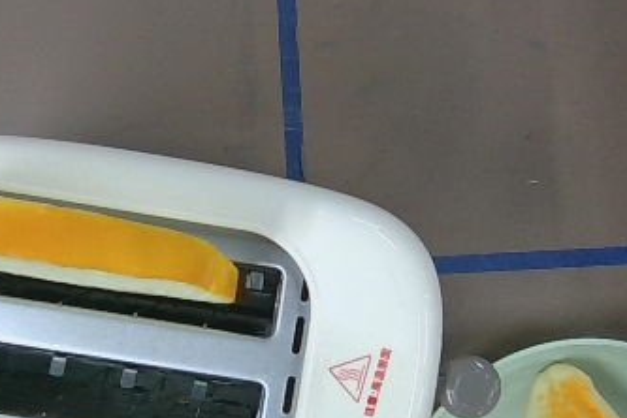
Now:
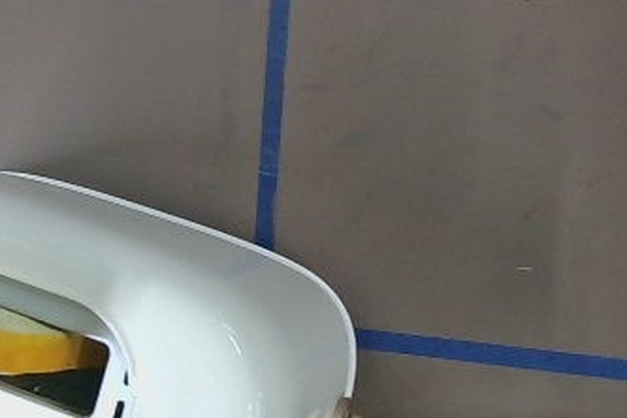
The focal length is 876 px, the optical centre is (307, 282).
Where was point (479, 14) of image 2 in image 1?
out of view
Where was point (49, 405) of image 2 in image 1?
[225, 335]
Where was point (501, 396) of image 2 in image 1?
[527, 296]
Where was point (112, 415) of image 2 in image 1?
[293, 330]
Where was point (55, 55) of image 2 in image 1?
[63, 40]
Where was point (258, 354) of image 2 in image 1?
[418, 255]
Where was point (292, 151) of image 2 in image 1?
[313, 105]
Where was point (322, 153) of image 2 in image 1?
[341, 103]
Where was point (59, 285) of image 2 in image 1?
[232, 219]
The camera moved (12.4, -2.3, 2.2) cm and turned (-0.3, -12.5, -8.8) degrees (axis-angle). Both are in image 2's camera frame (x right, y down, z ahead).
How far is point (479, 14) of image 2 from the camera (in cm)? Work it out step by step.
Match in image 1: out of view, so can't triangulate
Estimated depth ≈ 40.3 cm
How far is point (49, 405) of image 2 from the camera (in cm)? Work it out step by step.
Match in image 1: (225, 335)
Lens distortion: small
Corrected for the turn = (225, 335) rotated by (0.3, 12.5, 8.8) degrees = (409, 332)
Parallax in x = 409 − 49 = 360 px
Pixels from centre = 409 − 307 = 102 px
Depth = (focal length × move right − pixels from centre × move ahead) ÷ parallax = (876 × 12.4 − 102 × 2.2) ÷ 360 = (10862.4 − 224.4) ÷ 360 = 10638 ÷ 360 = 29.6 cm
